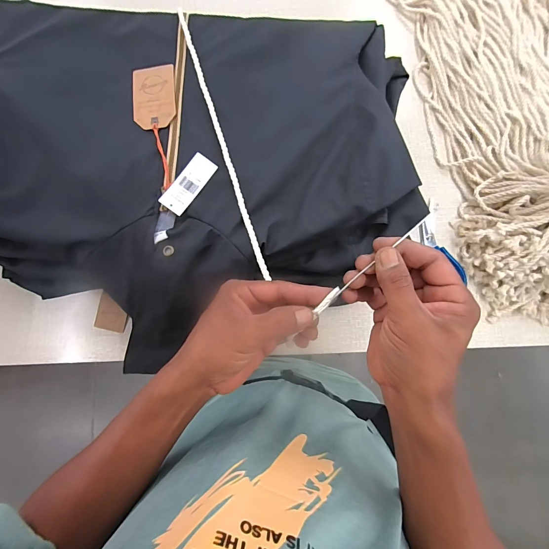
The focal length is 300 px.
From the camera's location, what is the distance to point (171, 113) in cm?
40.3

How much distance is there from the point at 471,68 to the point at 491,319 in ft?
1.51

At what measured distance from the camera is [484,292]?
1.678 feet

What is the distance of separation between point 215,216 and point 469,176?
469mm

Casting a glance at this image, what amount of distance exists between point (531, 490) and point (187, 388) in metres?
1.49

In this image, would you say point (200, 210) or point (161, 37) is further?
point (161, 37)

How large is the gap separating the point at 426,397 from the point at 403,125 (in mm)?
552

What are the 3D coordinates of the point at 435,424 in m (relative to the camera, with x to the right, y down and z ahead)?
(0.114, 0.106, 0.211)

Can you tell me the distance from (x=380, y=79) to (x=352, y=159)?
13.7 cm

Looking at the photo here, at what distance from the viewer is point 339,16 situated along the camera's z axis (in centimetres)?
66.6

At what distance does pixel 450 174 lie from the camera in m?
0.56

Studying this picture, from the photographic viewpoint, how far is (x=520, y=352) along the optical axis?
4.081ft

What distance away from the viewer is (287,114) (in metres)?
0.41

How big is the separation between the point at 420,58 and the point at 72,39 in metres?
0.61

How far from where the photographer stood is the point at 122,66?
416 millimetres

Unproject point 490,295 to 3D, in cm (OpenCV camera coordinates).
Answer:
(36.6, 3.7, 50.6)

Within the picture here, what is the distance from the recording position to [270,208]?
1.215ft

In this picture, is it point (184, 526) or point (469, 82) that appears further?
point (469, 82)

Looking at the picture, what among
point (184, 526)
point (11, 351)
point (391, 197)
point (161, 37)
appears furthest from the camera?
point (11, 351)

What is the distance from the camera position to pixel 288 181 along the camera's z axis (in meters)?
0.38

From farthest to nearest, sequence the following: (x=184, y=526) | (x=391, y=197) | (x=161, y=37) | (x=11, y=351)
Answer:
(x=11, y=351) → (x=161, y=37) → (x=391, y=197) → (x=184, y=526)

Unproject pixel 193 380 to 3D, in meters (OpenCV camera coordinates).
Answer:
(-0.064, 0.084, 0.236)
